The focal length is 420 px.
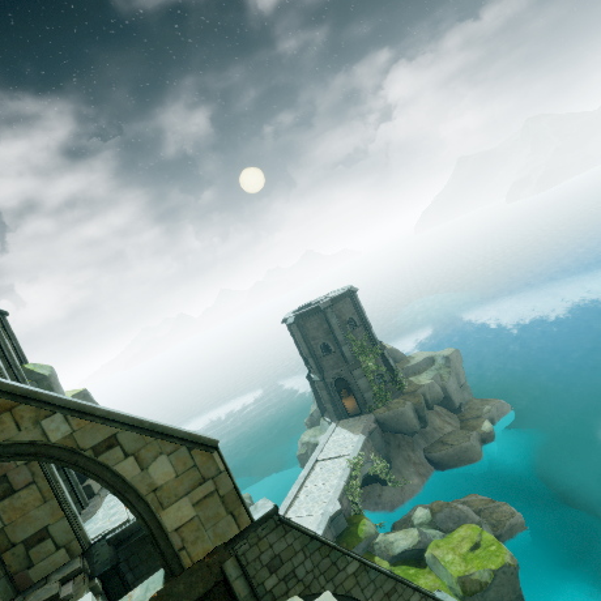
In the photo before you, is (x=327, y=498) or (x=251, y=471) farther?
(x=251, y=471)

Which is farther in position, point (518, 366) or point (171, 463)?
point (518, 366)

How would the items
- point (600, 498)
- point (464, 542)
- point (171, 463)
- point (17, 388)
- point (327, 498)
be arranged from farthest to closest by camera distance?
point (600, 498) > point (327, 498) > point (464, 542) > point (171, 463) > point (17, 388)

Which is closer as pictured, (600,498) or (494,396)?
(600,498)

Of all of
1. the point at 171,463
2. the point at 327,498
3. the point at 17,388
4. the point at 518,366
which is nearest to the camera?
the point at 17,388

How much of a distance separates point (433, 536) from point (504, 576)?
4.91m

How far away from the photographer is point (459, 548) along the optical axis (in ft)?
66.0

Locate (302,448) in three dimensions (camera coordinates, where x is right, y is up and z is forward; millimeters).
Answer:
(27, -13578, 37858)

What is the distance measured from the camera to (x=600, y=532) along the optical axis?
2642cm

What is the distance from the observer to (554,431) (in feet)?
128

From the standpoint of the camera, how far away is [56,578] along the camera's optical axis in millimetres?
11106

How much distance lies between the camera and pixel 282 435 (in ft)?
255

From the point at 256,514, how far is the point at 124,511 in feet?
20.1

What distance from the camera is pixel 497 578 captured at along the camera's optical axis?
60.4 ft

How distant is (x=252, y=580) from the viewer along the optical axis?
33.5 ft

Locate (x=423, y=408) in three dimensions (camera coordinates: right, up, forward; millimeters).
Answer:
(9595, -8620, 33827)

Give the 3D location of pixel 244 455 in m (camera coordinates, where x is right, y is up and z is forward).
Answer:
(-8.97, -24.54, 64.77)

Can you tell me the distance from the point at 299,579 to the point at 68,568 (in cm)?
669

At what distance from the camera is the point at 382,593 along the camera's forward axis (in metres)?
11.9

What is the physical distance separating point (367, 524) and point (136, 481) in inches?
708

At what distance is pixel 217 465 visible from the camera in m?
10.2

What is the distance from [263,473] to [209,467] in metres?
50.0

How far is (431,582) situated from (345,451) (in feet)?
35.5
